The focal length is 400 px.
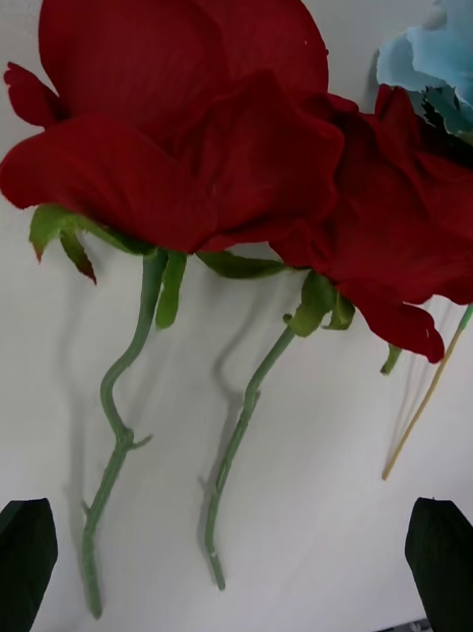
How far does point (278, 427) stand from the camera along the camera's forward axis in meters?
0.222

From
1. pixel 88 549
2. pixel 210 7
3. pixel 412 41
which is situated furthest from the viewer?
pixel 88 549

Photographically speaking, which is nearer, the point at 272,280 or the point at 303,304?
the point at 303,304

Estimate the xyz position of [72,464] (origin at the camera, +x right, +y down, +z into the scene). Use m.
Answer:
(-0.077, 0.070, 0.185)

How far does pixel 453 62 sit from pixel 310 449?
202 millimetres

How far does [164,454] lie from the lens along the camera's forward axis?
202mm

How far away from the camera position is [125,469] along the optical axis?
19.7 centimetres

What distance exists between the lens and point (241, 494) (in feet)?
0.784

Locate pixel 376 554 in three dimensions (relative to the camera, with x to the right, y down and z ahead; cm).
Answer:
(12.1, 20.7, 34.5)

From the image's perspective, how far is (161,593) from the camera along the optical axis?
0.258 m

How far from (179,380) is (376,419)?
5.41 inches

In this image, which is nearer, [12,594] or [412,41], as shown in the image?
[12,594]

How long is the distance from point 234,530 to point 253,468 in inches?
2.15

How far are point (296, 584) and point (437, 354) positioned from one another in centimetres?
27.4

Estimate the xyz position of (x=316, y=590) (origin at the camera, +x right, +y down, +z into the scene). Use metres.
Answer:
(0.068, 0.235, 0.337)

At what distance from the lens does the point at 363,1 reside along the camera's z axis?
13.7 centimetres

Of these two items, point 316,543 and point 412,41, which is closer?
point 412,41

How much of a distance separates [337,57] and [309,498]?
0.817 feet

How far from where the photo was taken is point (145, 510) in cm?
21.6

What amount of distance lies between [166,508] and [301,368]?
0.359ft

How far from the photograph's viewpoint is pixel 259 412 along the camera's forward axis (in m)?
0.212

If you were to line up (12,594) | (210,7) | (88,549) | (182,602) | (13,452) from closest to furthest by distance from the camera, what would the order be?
(12,594) → (210,7) → (13,452) → (88,549) → (182,602)

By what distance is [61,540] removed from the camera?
0.205 metres
